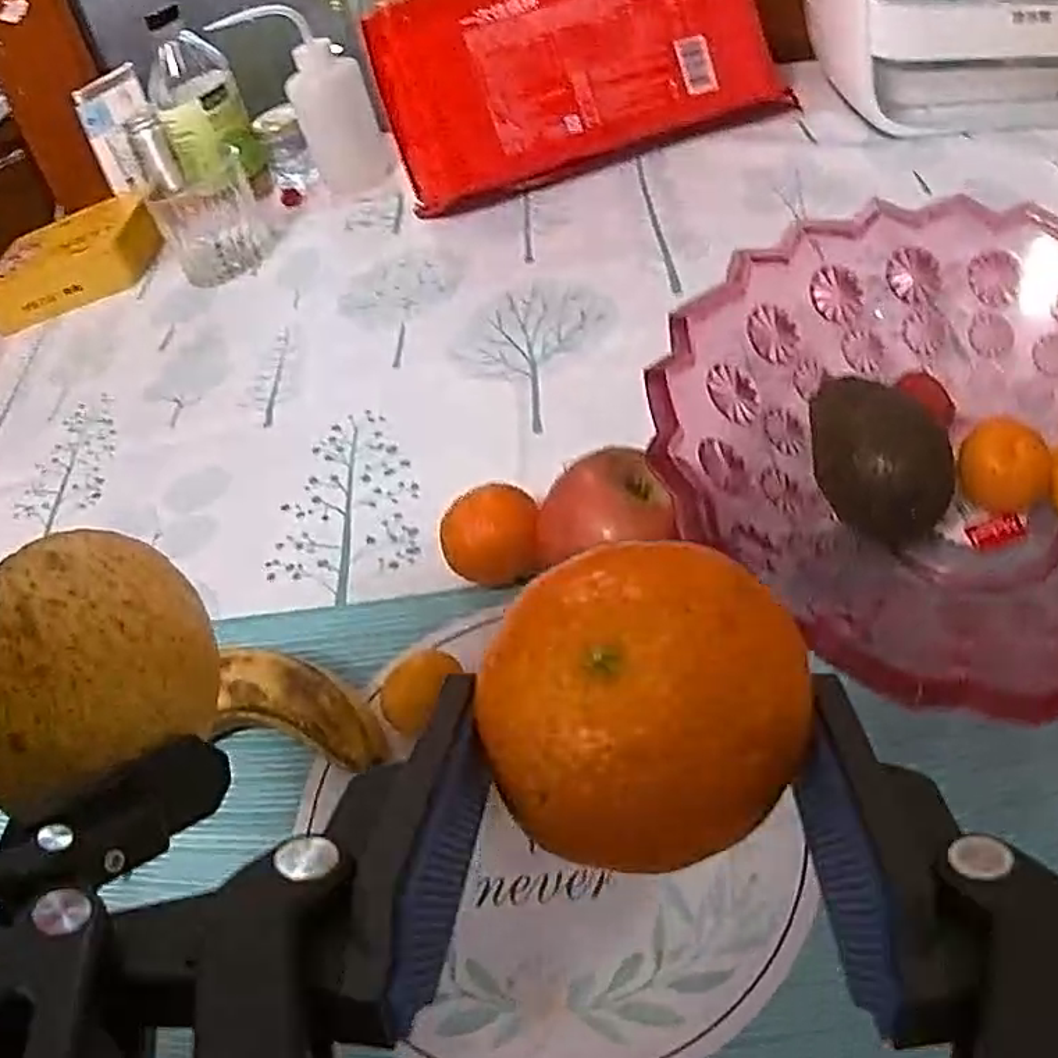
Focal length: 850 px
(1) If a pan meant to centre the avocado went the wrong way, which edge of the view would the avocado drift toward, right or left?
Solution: right
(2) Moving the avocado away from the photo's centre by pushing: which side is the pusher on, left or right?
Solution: left
